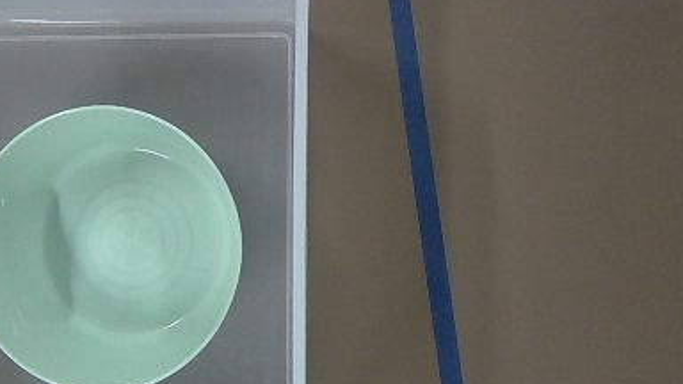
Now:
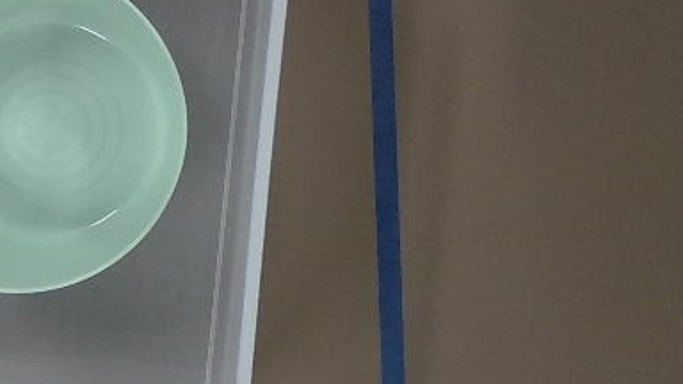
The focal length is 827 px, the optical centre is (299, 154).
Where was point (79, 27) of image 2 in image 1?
[148, 150]
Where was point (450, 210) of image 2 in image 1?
[498, 285]
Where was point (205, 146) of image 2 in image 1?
[267, 244]
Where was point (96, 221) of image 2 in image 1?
[177, 319]
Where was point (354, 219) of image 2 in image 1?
[408, 300]
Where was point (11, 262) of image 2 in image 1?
[105, 363]
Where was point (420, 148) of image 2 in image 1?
[463, 229]
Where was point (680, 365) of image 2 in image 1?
out of view
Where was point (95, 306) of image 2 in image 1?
out of view
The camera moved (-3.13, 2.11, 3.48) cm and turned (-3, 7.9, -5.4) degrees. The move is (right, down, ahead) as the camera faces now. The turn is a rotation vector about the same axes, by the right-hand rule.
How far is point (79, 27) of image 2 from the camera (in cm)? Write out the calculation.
Same point in image 1: (148, 150)
Lens distortion: small
Without the rotation = (148, 150) rotated by (3, -7.9, 5.4) degrees = (29, 85)
Shift in y = 85 - 27 = 58 px
Pixels from centre = 85 - 154 = -69 px
Depth = (focal length · move down - pixels from centre · move ahead) / shift = (827 · 2.11 - (-69) · 3.48) / 58 = (1744.97 - (-240.12)) / 58 = 1985.09 / 58 = 34.2 cm
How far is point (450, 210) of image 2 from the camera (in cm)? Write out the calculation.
Same point in image 1: (498, 285)
Lens distortion: small
Without the rotation = (498, 285) rotated by (3, -7.9, 5.4) degrees = (369, 251)
Shift in x = 369 - 450 = -81 px
Pixels from centre = 369 - 299 = 70 px
Depth = (focal length · move right - pixels from centre · move ahead) / shift = (827 · (-3.13) - 70 · 3.48) / (-81) = (-2588.51 - 243.6) / (-81) = -2832.11 / (-81) = 35.0 cm
